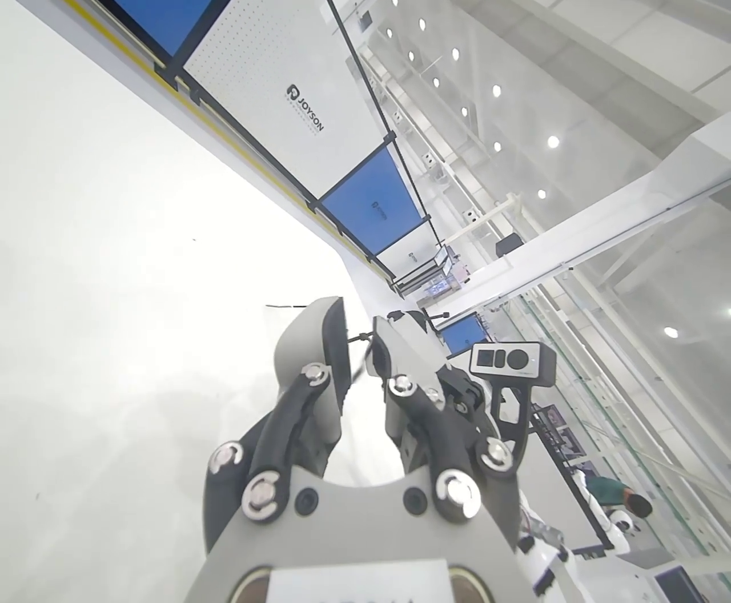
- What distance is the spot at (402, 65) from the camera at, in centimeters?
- Approximately 460.9cm.
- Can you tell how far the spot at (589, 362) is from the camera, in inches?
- Approximately 155.6in.
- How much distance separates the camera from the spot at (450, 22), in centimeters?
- Approximately 358.4cm.
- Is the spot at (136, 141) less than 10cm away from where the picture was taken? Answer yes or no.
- No.
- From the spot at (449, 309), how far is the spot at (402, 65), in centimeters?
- Approximately 465.4cm.
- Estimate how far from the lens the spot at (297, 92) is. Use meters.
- Approximately 1.754m.
